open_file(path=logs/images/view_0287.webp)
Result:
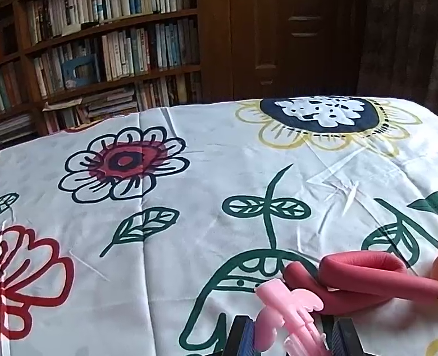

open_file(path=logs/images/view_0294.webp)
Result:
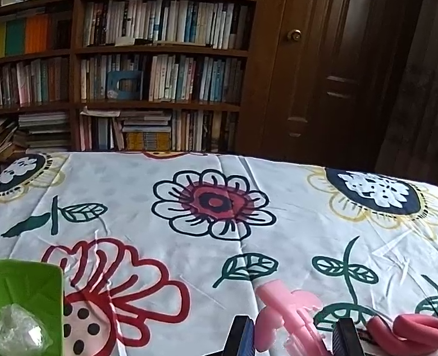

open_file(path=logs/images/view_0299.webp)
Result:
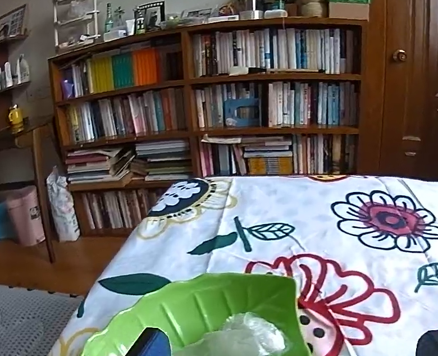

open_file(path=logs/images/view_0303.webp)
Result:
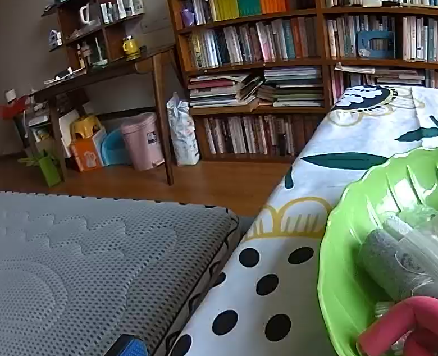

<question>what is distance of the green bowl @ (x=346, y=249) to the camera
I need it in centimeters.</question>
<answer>Estimated at 19.8 centimetres.</answer>
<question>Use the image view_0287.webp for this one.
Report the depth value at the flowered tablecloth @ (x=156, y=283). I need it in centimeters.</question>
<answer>It's roughly 22.1 centimetres from the lens.</answer>
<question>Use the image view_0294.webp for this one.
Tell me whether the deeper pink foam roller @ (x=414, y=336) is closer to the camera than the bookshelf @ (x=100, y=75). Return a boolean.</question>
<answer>true</answer>
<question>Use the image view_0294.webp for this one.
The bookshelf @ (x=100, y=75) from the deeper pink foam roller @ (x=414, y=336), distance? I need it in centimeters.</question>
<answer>160.6 centimetres or so.</answer>
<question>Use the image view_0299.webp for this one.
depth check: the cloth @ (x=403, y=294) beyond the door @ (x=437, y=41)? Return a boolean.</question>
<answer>false</answer>
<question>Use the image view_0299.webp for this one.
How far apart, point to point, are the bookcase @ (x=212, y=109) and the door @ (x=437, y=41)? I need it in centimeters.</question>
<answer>~121.2 centimetres</answer>
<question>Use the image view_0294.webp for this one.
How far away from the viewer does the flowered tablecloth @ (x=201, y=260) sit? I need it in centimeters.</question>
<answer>It's roughly 32.2 centimetres from the lens.</answer>
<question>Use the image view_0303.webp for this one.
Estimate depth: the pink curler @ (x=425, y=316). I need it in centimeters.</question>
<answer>About 12.3 centimetres from the camera.</answer>
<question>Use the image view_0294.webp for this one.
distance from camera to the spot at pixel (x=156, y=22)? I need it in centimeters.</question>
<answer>It's about 144.0 centimetres away.</answer>
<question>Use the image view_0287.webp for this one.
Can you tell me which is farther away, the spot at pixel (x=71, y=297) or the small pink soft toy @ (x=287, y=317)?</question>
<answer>The more distant is the spot at pixel (x=71, y=297).</answer>
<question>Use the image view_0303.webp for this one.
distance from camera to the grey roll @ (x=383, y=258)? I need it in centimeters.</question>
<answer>Maybe 17.9 centimetres.</answer>
